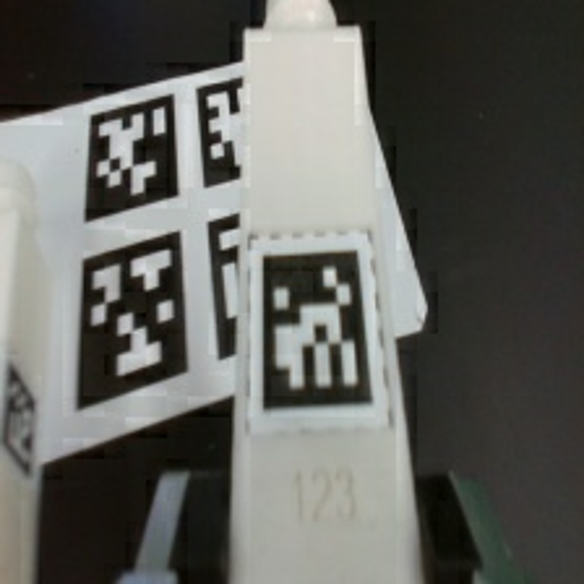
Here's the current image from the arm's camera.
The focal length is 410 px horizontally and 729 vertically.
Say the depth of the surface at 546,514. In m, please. 0.161 m
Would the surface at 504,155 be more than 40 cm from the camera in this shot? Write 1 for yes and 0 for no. 0
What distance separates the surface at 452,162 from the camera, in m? 0.226 m
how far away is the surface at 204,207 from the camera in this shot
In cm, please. 21.6 cm
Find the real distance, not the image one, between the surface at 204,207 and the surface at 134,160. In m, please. 0.046 m
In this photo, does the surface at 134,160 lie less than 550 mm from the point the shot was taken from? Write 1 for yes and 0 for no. 1
